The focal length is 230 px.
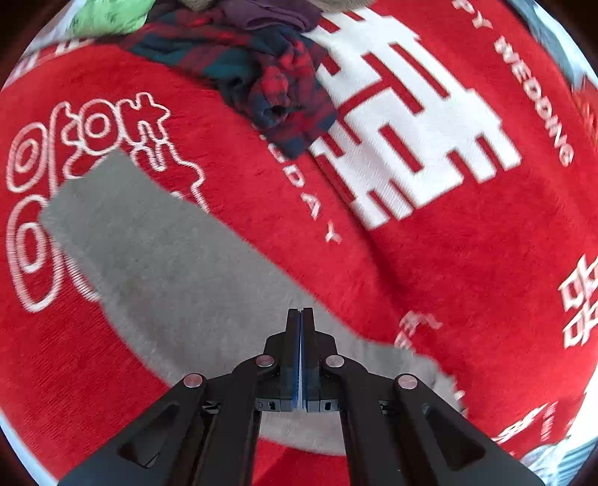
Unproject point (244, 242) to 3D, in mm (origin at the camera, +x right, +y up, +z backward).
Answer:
(-44, 10, -171)

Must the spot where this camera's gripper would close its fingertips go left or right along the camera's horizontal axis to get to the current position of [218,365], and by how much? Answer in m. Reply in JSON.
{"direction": "left", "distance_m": 0.052}

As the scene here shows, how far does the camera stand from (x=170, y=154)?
5.88 inches

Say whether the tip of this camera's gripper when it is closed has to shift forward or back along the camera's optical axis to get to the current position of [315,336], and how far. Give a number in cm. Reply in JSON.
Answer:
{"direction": "back", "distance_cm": 3.5}

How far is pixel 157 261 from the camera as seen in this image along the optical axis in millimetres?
122

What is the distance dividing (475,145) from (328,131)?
8.35 inches

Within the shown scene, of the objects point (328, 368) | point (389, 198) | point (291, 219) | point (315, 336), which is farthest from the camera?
point (389, 198)

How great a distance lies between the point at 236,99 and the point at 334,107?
13.4 cm

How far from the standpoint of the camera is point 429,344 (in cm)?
33.4

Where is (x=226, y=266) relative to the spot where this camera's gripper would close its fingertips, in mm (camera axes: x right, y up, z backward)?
(-52, 27, -24)

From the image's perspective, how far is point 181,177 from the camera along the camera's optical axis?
0.494 feet

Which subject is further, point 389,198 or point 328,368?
point 389,198

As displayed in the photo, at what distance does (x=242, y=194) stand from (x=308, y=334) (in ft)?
0.45

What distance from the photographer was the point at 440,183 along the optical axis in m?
0.26

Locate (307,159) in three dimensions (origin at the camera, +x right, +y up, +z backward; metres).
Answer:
(0.009, 0.125, -0.282)

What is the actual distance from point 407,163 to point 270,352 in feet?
0.94

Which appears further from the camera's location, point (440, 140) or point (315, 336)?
point (440, 140)

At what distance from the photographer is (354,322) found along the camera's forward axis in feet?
0.79

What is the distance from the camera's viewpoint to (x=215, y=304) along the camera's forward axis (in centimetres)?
14.0

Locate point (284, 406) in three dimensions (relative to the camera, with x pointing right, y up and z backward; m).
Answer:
(-0.006, -0.051, -0.065)

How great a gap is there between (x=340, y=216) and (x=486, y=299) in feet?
0.85

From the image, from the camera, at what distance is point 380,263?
318 millimetres

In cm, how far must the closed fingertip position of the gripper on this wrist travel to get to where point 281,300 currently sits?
4.7

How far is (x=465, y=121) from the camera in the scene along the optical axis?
0.21 meters

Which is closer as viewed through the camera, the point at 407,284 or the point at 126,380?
the point at 126,380

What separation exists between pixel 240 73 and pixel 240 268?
0.689 ft

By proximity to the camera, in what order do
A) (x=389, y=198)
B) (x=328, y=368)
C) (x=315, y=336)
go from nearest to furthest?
1. (x=328, y=368)
2. (x=315, y=336)
3. (x=389, y=198)
